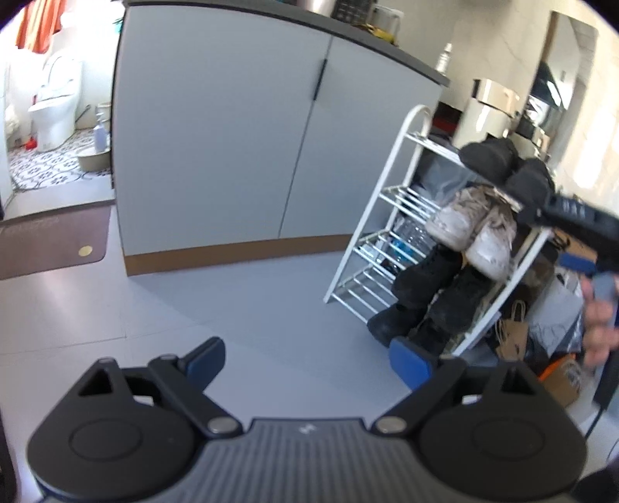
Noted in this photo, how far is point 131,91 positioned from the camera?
432 mm

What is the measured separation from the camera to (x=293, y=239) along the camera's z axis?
3.189ft

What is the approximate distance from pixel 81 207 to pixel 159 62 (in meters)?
0.849

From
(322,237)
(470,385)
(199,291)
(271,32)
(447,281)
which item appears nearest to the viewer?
(470,385)

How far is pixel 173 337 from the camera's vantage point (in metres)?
0.654

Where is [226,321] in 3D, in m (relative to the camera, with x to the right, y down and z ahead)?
(-0.220, 0.136, 0.743)

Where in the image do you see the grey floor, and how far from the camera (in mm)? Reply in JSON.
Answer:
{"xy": [239, 309], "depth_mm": 785}

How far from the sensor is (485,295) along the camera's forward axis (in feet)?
2.084

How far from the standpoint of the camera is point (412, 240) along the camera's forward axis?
3.598ft

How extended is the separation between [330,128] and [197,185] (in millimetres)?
398

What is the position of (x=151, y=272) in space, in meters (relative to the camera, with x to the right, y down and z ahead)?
(-0.482, 0.005, 0.788)

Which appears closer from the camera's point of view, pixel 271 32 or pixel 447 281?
pixel 271 32

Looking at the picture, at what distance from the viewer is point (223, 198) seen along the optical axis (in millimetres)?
738

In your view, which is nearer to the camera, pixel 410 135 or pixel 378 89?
pixel 410 135

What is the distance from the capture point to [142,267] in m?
0.757

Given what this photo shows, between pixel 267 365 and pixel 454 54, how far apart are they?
72.23 inches

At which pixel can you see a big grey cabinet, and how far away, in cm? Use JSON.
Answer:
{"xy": [216, 154], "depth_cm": 64.2}

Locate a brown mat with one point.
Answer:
(50, 243)

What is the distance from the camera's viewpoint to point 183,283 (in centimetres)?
79.5

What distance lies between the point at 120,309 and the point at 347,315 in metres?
0.674

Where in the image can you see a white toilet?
[54,112]
